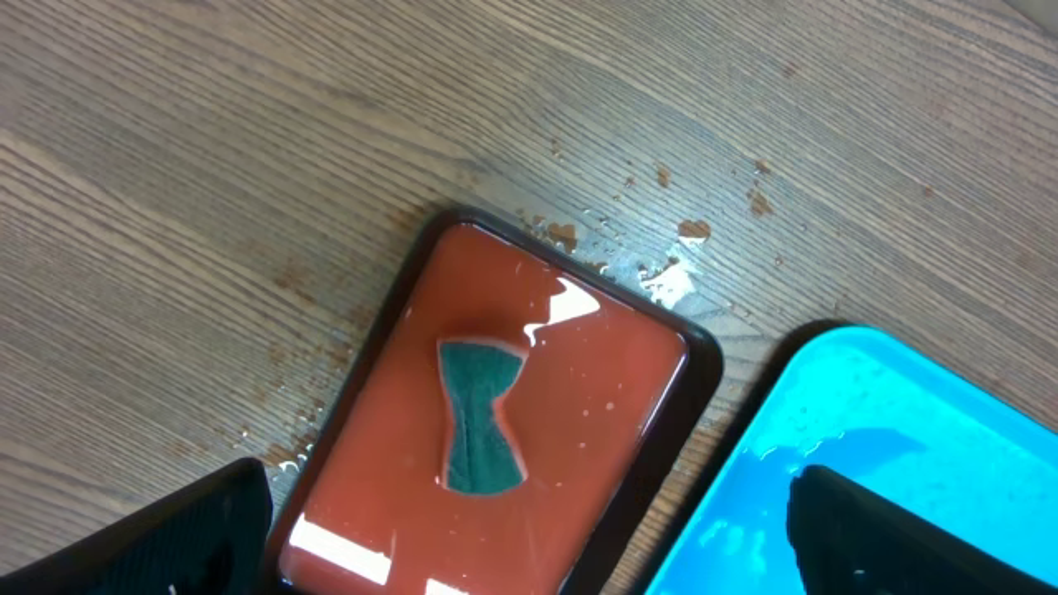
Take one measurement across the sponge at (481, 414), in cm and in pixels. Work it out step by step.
Actual span ≈ 9.2 cm
Edge pixels: (480, 339), (484, 494)
Span in pixels = √((484 − 480)² + (494 − 339)²) = 155 px
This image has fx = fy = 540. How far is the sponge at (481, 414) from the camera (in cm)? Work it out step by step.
Depth = focal length × actual span / span in pixels = 540 × 9.2 / 155 = 32.1 cm
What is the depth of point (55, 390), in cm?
31.9
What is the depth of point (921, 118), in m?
0.341
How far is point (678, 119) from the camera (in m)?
0.330
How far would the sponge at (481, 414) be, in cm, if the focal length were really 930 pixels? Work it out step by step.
Depth = focal length × actual span / span in pixels = 930 × 9.2 / 155 = 55.2 cm
